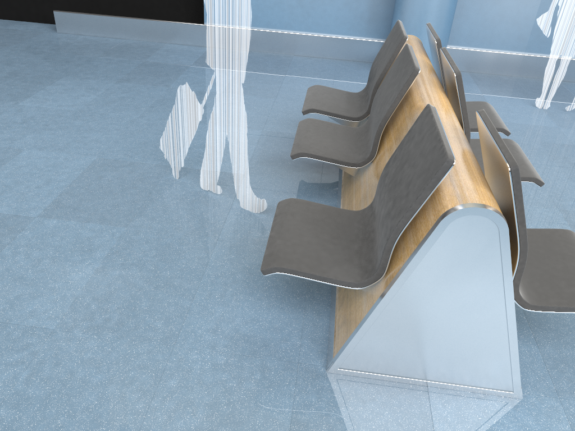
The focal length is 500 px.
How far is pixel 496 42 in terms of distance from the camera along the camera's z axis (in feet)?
17.8

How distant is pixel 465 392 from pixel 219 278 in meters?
1.15

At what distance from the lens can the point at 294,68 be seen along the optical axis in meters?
5.27

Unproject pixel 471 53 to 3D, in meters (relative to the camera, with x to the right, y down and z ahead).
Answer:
(2.02, -1.78, 5.48)

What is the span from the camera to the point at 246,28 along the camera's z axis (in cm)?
232

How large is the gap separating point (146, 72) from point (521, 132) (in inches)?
136

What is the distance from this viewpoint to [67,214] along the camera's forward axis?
2.69 m

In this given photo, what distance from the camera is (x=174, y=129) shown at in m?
2.91

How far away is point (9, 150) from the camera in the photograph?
3272 millimetres

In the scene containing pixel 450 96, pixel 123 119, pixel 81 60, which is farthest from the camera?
pixel 81 60

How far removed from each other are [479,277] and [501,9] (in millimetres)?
4651

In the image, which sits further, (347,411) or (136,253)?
(136,253)

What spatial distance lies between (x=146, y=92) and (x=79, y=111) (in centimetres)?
67

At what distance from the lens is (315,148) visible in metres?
2.64

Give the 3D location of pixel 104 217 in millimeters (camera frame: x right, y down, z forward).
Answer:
(-986, 11, 2686)

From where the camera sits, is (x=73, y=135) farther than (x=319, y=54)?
No

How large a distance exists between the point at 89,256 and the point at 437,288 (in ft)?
5.36

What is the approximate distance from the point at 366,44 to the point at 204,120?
2.54 m

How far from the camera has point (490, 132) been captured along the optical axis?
1.69 meters

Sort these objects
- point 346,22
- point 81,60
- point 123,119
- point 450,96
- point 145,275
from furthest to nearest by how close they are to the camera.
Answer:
point 346,22
point 81,60
point 123,119
point 450,96
point 145,275

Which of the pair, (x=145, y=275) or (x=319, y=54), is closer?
(x=145, y=275)

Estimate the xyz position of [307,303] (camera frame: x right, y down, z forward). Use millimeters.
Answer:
(89, 393, 2214)

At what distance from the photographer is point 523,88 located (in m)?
5.18
